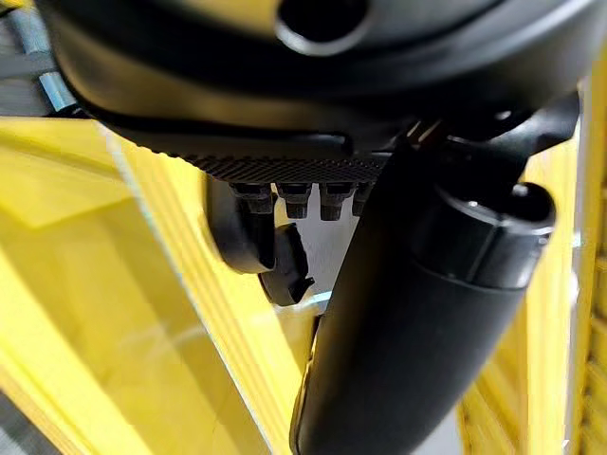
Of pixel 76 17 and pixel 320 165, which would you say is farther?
pixel 320 165

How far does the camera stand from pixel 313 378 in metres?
0.086

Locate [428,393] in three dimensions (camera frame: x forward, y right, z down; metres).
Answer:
(0.071, 0.027, 0.037)

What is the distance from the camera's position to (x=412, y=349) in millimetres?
66

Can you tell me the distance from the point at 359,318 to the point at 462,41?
5.7 cm

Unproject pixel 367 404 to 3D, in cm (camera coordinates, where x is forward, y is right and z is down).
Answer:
(7.5, 1.3, 4.2)

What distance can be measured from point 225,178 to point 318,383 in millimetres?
69

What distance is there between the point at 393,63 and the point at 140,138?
0.055m

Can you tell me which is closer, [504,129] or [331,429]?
[504,129]

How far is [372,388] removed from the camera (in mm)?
73

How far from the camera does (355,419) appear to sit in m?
0.078

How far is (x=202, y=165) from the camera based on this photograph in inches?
3.24

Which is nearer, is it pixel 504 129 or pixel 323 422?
pixel 504 129

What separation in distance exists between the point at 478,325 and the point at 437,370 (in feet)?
0.048

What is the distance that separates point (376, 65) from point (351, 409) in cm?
8.0

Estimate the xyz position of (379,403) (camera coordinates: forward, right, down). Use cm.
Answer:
(7.4, 1.6, 4.2)

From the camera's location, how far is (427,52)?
4.6cm

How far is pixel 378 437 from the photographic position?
7.9 cm

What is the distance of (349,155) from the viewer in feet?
0.216

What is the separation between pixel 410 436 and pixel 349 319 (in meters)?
0.036

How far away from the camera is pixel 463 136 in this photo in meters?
0.055
